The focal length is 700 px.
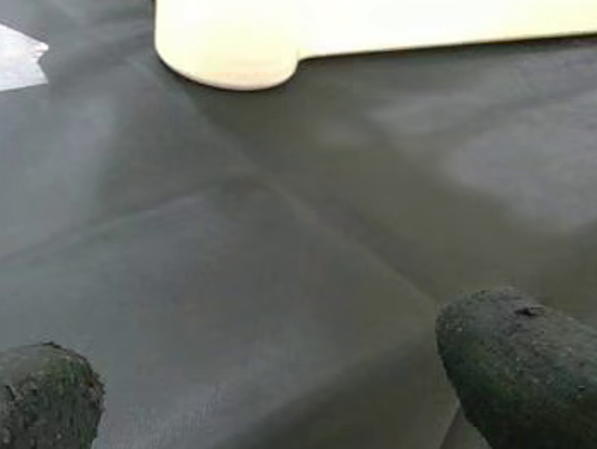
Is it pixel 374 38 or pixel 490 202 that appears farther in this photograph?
pixel 374 38

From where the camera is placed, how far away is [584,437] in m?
0.071

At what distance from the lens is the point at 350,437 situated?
160 mm

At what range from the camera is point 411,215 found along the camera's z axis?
8.36 inches

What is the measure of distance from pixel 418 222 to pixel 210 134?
7.1 cm

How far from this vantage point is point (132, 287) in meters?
0.160

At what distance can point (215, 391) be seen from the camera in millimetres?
143

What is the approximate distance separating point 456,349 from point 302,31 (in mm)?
182

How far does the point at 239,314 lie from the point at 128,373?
3.3 cm

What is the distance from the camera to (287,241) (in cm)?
18.9

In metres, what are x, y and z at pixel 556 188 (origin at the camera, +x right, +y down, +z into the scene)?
(0.088, -0.011, 0.244)

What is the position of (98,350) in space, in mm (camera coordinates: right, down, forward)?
(-43, 27, 142)

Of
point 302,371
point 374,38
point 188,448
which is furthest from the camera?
point 374,38

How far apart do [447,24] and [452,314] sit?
0.758ft

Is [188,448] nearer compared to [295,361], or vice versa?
[188,448]

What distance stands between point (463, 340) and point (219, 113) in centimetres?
15.5

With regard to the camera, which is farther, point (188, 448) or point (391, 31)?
point (391, 31)

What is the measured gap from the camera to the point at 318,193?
0.210 metres

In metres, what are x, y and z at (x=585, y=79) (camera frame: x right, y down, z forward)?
(0.128, -0.064, 0.324)

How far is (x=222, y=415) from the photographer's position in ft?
0.459

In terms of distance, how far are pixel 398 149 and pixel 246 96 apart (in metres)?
0.056

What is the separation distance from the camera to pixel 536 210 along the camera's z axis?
23.0 cm

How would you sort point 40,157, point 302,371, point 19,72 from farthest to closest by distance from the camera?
point 19,72 → point 40,157 → point 302,371
